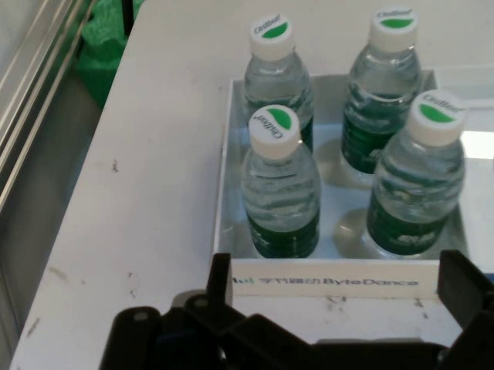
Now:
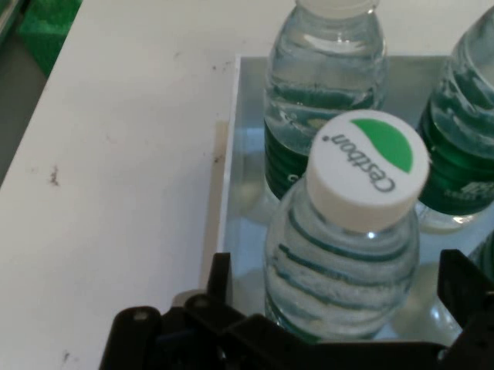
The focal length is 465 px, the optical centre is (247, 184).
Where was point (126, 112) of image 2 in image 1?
[160, 122]
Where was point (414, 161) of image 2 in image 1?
[292, 124]
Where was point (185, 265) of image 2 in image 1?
[203, 218]
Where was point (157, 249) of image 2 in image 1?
[184, 209]
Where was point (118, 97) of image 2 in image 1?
[154, 112]
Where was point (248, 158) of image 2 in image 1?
[243, 147]
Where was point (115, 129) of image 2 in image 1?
[153, 133]
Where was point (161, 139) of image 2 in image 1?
[185, 139]
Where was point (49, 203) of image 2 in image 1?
[112, 184]
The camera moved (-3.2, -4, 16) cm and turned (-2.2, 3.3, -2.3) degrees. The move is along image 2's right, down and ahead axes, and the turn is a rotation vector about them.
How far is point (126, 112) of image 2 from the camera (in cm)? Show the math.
Same point in image 1: (160, 122)
Lens distortion: small
Corrected for the turn = (160, 122) rotated by (2.2, -3.3, 2.3) degrees = (134, 99)
Parallax in y = 99 - 112 = -13 px
Pixels from centre = 99 - 184 = -85 px
Depth = (focal length × move down - pixels from centre × move ahead) / parallax = (465 × (-4) - (-85) × 16) / (-13) = (-1860 - (-1360)) / (-13) = -500 / (-13) = 38.5 cm
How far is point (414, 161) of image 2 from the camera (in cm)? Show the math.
Same point in image 1: (292, 124)
Lens distortion: small
Corrected for the turn = (292, 124) rotated by (2.2, -3.3, 2.3) degrees = (268, 107)
Parallax in x = 268 - 414 = -146 px
Pixels from centre = 268 - 247 = 21 px
Depth = (focal length × move right - pixels from centre × move ahead) / parallax = (465 × (-3.2) - 21 × 16) / (-146) = (-1488 - 336) / (-146) = -1824 / (-146) = 12.5 cm
